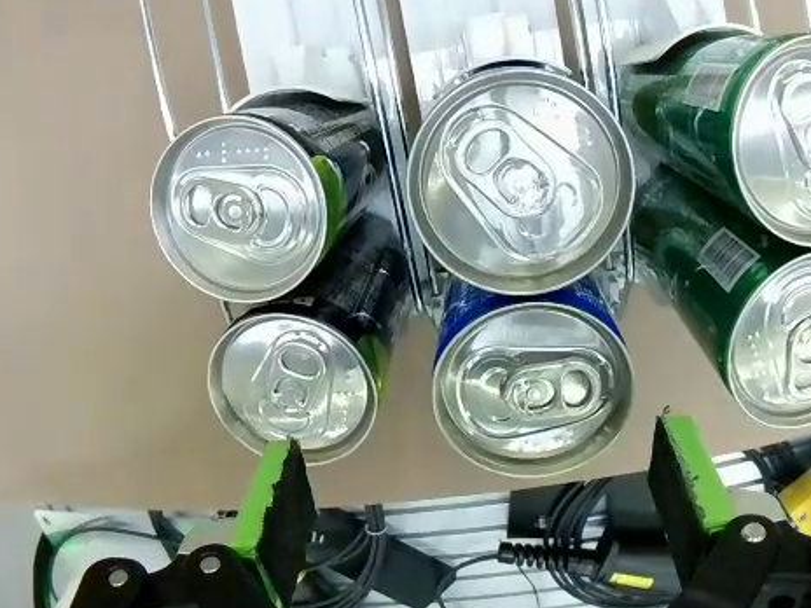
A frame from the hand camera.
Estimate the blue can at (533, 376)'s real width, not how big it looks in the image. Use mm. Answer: approximately 50 mm
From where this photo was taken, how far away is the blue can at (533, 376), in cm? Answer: approximately 15.3 cm
